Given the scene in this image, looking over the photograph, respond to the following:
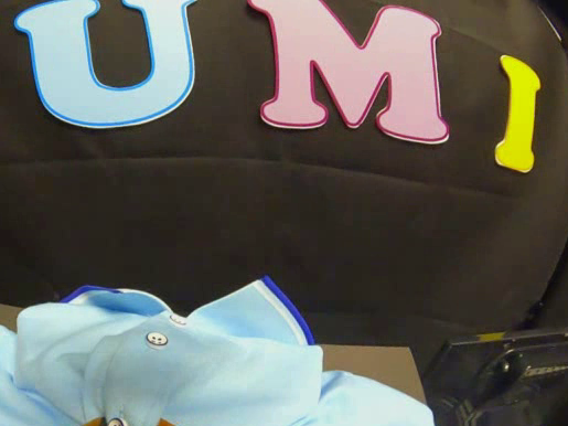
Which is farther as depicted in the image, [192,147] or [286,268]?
[286,268]

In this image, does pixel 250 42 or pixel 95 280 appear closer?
pixel 250 42

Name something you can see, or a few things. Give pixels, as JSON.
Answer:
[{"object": "washing machine", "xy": [505, 411]}]

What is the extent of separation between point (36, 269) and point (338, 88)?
74.9 centimetres

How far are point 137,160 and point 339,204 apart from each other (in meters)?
0.383

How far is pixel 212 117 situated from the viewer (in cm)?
60.3

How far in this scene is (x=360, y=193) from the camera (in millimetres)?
692

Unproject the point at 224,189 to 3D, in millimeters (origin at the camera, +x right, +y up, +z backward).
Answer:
(-106, 49, -653)

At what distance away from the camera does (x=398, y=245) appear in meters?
0.744

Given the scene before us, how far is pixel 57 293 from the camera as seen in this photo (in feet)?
2.198

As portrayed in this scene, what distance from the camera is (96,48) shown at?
50.7 cm

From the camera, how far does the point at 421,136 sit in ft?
2.149

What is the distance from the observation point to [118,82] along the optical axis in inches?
21.29

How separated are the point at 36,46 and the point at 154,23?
21.4 centimetres

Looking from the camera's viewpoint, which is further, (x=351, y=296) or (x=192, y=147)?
(x=351, y=296)

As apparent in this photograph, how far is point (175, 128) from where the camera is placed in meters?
0.596

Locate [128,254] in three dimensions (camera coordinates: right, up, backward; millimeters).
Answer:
(-306, -92, -664)

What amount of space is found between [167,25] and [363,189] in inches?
18.67
